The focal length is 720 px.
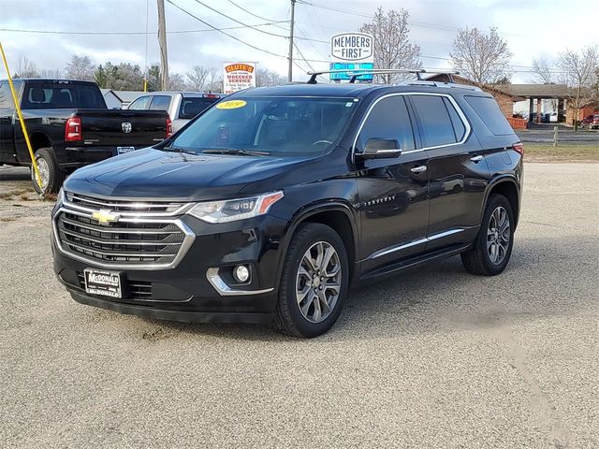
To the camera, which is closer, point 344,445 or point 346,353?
point 344,445

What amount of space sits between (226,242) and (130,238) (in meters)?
0.65

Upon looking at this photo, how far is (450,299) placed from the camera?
6.39 metres

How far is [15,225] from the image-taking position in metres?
9.86

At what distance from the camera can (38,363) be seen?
15.3 ft

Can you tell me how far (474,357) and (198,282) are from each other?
1.91 meters

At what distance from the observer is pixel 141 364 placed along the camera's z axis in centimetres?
463

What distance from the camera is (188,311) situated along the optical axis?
479cm

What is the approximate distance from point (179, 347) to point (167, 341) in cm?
16

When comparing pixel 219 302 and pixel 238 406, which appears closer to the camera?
pixel 238 406

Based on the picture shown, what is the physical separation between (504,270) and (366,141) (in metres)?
2.76

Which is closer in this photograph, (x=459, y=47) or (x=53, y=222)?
(x=53, y=222)

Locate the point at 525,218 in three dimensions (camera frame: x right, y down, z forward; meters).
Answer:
(3.52, -0.09, 11.22)

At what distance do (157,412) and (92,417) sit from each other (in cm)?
34

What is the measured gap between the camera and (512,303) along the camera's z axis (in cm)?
629

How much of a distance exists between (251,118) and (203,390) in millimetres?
2696

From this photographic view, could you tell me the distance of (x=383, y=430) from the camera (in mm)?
3750

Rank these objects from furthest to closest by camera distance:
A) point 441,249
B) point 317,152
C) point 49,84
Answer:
point 49,84 > point 441,249 > point 317,152

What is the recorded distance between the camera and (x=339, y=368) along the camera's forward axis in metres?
4.60

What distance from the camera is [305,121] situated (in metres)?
5.90

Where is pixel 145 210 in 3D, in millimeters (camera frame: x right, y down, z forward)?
(-1001, -94, 4691)

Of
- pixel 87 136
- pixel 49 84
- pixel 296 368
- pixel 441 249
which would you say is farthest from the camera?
pixel 49 84

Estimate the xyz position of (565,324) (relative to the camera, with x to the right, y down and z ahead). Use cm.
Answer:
(210, 79, 569)
